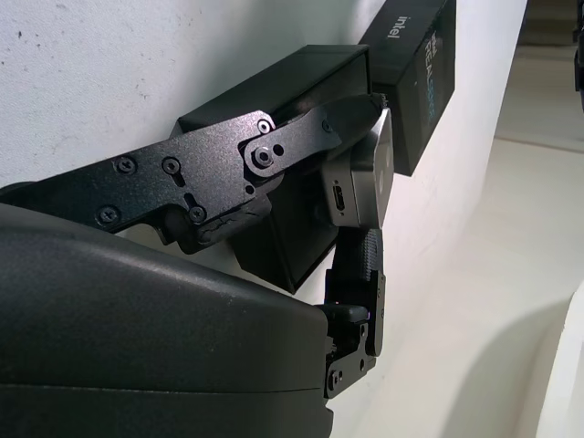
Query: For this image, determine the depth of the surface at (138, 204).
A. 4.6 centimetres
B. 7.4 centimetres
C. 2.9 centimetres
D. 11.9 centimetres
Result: B
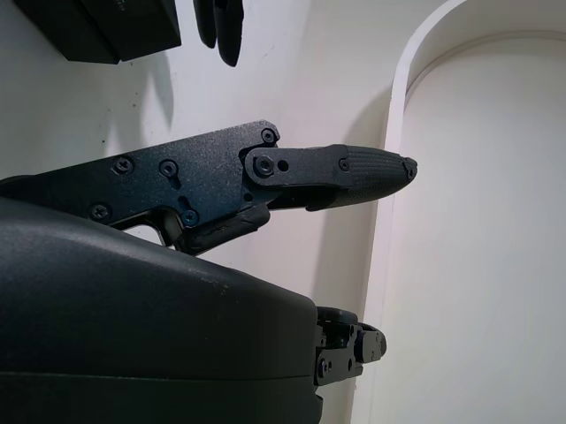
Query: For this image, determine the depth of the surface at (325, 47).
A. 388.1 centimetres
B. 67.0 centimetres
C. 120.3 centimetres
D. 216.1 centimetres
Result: C
